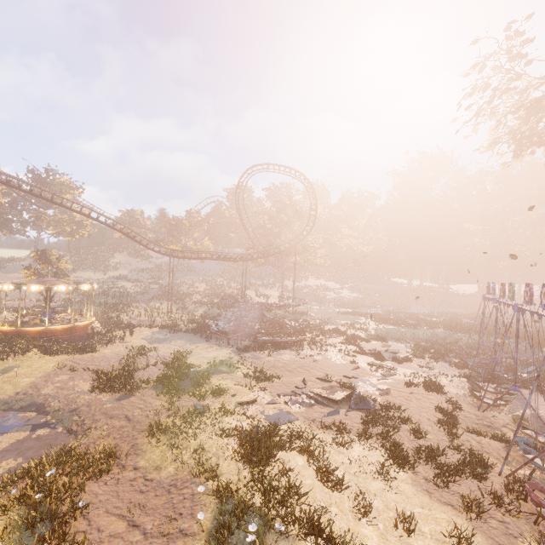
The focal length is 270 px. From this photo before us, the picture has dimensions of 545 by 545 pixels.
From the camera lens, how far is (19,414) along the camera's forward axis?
1344cm

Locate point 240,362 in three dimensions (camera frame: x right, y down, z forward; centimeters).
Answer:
(-249, 700, 2122)

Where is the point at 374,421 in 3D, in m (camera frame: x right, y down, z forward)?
(5.08, 7.41, 13.59)

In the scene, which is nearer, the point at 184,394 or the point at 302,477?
the point at 302,477

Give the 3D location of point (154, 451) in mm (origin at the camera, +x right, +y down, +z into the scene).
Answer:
(-4436, 6743, 10250)

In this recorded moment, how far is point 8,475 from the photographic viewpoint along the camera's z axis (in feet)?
30.1

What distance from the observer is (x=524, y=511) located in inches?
332

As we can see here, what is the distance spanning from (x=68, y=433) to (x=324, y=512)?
11370mm

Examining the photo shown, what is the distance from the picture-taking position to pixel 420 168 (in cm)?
7338

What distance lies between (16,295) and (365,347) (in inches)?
1944

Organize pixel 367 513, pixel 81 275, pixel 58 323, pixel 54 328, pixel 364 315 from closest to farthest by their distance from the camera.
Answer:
pixel 367 513 < pixel 54 328 < pixel 58 323 < pixel 364 315 < pixel 81 275

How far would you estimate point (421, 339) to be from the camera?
109 feet

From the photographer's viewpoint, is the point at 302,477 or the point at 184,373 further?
the point at 184,373

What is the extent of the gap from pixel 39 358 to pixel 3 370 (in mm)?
2085

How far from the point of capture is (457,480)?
31.8ft

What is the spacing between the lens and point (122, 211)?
73000mm

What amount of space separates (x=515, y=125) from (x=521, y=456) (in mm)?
25939

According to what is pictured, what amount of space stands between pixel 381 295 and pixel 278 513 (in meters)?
67.1

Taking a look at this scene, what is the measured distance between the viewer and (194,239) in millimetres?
61406

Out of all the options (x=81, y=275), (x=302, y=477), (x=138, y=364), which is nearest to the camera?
(x=302, y=477)

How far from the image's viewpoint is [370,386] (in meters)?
18.0

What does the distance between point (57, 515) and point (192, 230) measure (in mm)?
51151

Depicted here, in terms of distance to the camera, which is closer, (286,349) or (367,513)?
(367,513)
